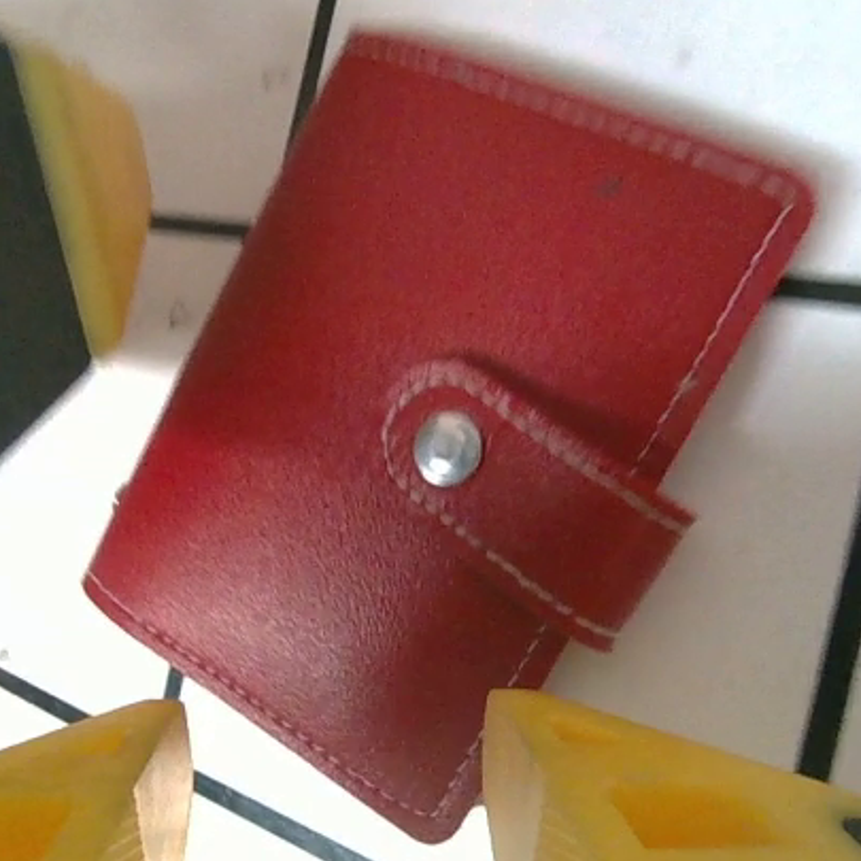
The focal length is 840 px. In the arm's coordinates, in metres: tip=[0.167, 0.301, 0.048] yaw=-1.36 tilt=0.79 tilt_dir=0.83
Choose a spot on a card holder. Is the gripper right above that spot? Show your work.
Card holder: pixel (381, 530)
Going straight down, the gripper lands at: (436, 704)
Gap right in the picture ~ -0.006 m
Gap up in the picture ~ 0.025 m
Picture right, in the arm's axes = (cos(yaw), sin(yaw)) = (cos(-1.36), sin(-1.36)) = (0.209, -0.978)
Picture up, in the arm's axes = (-sin(yaw), cos(yaw)) = (0.978, 0.209)
Move = gap right * picture right + gap up * picture up = -0.006 * (0.209, -0.978) + 0.025 * (0.978, 0.209) = (0.023, 0.011) m
Goal = tip + move = (0.167, 0.301) + (0.023, 0.011) = (0.190, 0.312) m
Distance to move = sqrt(0.023**2 + 0.011**2) = 0.025 m
Lined up (within 0.02 m)? 0.025 >= 0.02, so no
